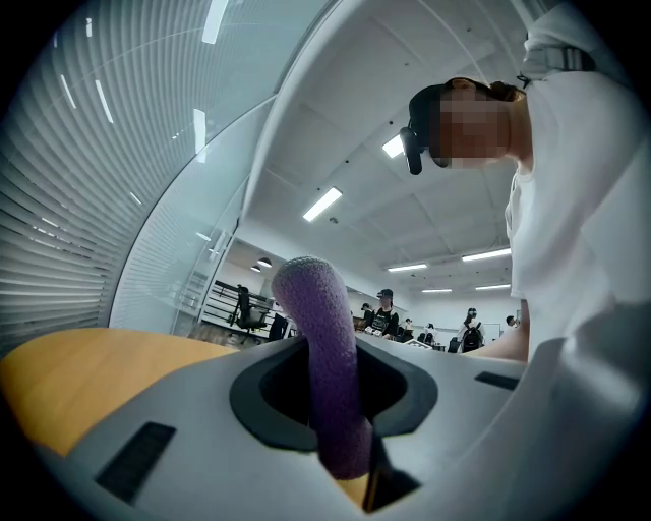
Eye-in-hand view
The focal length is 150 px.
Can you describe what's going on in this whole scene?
A fisheye view looks across a large indoor room with a white ceiling and bright rectangular lights, with a fuzzy rounded object standing up in front of the camera. A person in a white shirt and dark headgear leans in on the right, and several other people are in the background. Slatted blinds behind glass curve along the left side.
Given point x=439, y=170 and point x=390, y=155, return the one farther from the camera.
point x=439, y=170
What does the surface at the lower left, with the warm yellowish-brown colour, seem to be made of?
Wood or wood-look laminate
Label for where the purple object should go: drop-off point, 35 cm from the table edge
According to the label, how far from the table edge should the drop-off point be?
35 cm
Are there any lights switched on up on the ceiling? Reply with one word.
Yes
